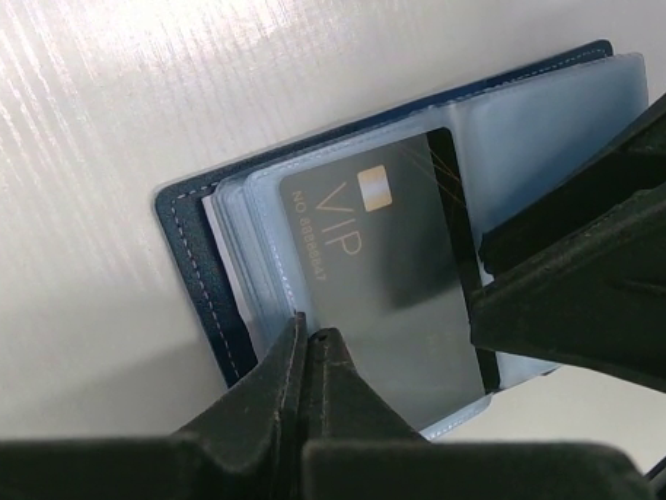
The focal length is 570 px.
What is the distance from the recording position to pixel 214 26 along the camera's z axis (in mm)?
140

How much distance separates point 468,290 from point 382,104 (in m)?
0.06

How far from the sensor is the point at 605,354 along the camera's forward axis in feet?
0.42

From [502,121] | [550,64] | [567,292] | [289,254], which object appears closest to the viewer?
[567,292]

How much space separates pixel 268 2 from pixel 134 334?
0.295 ft

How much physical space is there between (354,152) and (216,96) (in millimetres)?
38

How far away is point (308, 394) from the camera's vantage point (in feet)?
0.31

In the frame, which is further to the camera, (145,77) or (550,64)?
(550,64)

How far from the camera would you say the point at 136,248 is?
0.14m

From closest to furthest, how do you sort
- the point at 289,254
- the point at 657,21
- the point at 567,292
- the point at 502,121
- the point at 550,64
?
the point at 567,292
the point at 289,254
the point at 502,121
the point at 550,64
the point at 657,21

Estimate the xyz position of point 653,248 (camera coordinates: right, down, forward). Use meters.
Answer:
(0.065, 0.000, 0.113)

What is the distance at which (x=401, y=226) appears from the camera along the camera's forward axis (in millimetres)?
158

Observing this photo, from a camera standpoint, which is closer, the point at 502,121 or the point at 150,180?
the point at 150,180

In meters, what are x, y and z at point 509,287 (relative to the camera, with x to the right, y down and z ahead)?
(0.041, 0.009, 0.133)

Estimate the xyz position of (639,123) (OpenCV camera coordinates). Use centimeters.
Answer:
(7.8, -3.2, 14.4)

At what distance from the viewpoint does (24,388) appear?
134 millimetres

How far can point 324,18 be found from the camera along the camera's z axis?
6.00 inches

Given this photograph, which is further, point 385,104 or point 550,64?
point 550,64

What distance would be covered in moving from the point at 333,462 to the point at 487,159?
14.9 cm

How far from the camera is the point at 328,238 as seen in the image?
0.15m

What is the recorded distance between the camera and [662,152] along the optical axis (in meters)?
0.14

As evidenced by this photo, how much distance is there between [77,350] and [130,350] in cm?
1.2

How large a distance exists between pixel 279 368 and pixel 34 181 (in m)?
0.07
